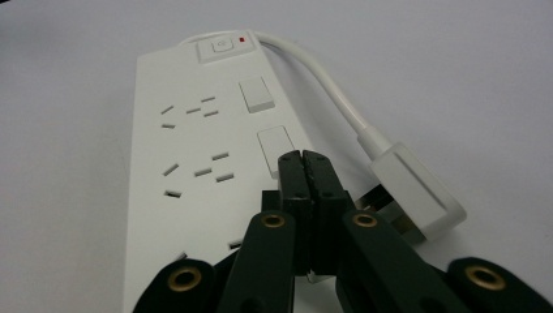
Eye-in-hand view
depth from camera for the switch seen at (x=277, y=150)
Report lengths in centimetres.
12.8 cm

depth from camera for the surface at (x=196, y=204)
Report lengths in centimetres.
11.5 cm

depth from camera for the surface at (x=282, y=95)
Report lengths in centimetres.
15.3 cm

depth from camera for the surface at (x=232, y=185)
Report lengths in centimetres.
11.9 cm

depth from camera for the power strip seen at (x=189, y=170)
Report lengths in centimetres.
12.6 cm

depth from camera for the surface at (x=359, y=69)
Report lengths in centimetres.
20.2 cm

